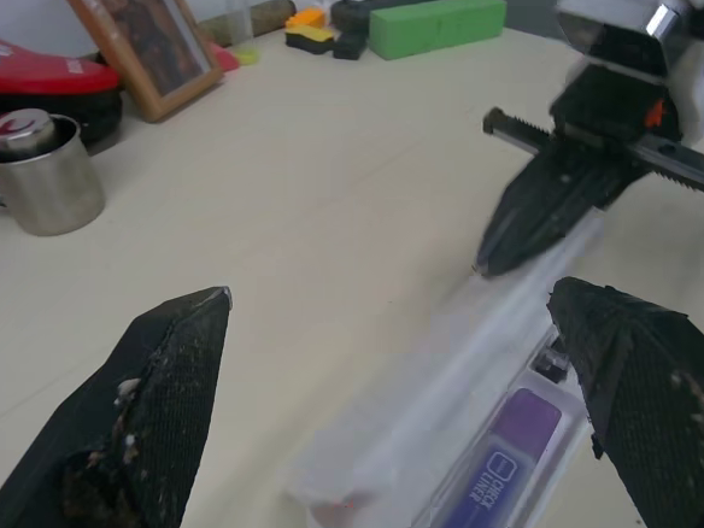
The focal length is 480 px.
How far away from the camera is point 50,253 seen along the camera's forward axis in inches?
14.96

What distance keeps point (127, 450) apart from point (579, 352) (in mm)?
80

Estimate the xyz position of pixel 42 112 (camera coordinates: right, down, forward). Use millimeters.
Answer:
(-241, -118, 368)

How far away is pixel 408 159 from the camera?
1.493ft

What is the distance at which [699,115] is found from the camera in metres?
0.21

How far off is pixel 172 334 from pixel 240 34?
65.8 centimetres

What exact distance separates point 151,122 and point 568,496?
1.725 feet

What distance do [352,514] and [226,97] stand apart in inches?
20.04

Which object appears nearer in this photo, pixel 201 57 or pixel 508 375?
pixel 508 375

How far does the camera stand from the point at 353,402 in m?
0.26

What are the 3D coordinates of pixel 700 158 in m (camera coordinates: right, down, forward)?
(0.142, -0.043, 0.192)

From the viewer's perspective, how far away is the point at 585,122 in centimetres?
20.3

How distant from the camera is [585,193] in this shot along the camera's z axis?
0.684 ft

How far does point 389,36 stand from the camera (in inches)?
24.69

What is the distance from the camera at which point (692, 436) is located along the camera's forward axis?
6.3 centimetres

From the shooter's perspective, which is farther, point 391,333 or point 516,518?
point 391,333

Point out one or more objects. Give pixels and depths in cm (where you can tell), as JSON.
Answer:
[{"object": "blurred lid", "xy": [474, 353]}, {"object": "purple marker", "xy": [498, 464], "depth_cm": 23.5}]

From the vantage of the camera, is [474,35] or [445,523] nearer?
[445,523]
